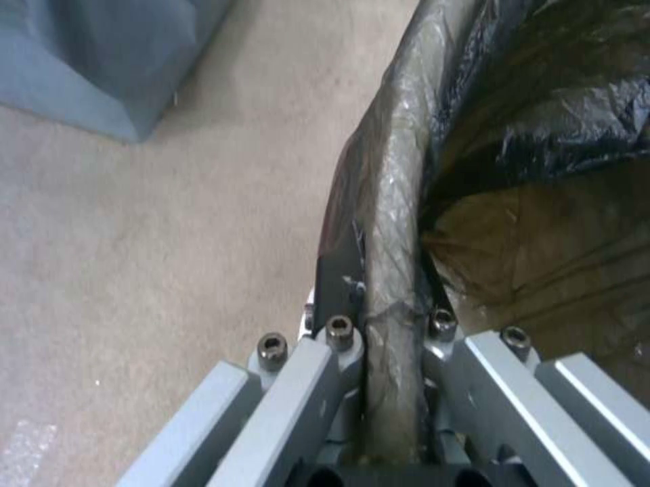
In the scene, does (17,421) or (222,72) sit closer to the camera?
(17,421)

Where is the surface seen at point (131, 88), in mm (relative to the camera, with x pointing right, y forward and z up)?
(-267, 451, 166)

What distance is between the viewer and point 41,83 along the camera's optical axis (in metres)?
0.516

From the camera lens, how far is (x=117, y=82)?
0.434 metres

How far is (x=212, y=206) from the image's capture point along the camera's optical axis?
51.7cm

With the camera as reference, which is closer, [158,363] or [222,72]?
[158,363]

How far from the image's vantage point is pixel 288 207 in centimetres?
52.3

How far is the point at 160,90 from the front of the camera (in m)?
0.556

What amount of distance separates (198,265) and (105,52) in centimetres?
23.2

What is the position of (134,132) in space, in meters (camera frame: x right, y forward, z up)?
(-0.318, 0.547, 0.145)

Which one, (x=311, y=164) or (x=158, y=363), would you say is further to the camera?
(x=311, y=164)

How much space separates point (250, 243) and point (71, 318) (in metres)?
0.246

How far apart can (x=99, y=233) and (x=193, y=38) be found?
0.849 ft

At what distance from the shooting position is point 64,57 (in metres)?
0.376

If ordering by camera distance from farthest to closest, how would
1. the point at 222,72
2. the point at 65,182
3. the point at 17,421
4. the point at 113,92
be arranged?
1. the point at 222,72
2. the point at 65,182
3. the point at 113,92
4. the point at 17,421

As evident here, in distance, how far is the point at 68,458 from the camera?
1.196 ft

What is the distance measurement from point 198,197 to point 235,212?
0.218 feet

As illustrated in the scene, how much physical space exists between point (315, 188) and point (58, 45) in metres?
0.349

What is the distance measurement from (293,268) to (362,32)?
1.530 ft

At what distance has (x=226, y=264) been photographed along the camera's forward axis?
47.7cm

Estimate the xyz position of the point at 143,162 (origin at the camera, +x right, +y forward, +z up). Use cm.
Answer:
(-30.4, 55.0, 10.8)

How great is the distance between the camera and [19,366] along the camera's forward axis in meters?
0.406

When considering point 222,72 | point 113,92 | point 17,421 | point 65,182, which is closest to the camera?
point 17,421
